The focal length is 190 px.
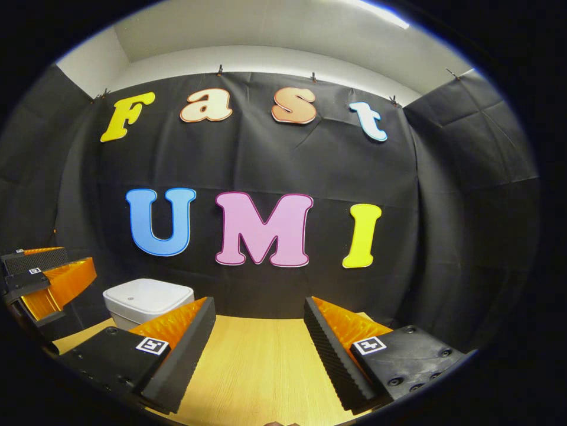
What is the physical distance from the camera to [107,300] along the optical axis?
30.7 cm

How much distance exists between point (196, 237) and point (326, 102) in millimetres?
1060

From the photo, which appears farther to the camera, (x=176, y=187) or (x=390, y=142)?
(x=390, y=142)

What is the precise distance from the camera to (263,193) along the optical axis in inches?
32.40

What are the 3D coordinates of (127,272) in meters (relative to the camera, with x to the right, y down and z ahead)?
(-0.849, 0.376, 0.720)

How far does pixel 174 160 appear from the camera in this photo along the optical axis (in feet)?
2.444

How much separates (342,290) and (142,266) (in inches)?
42.12

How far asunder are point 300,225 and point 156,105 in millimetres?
1074

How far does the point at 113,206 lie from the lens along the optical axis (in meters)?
0.688

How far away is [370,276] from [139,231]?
1.249 meters

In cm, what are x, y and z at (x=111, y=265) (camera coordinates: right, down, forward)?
(-97.2, 34.8, 69.9)

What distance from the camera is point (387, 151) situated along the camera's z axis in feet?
2.978

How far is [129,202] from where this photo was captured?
70.3 centimetres

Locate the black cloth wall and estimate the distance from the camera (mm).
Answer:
[258, 284], 837 mm

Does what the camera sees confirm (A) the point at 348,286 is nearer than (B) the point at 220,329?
No

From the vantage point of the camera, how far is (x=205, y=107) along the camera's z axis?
0.750m

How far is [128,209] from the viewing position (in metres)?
0.707

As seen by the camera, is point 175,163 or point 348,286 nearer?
point 175,163
